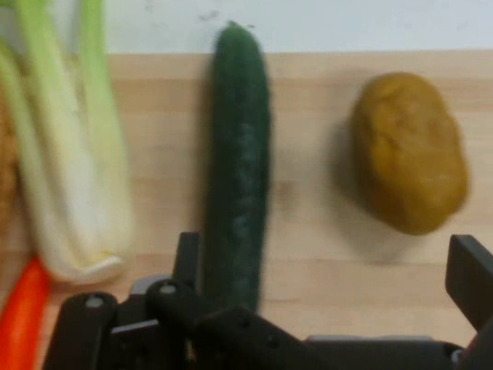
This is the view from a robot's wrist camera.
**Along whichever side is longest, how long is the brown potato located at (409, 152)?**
about 3.6 inches

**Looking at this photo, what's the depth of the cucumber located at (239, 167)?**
about 12.4 inches

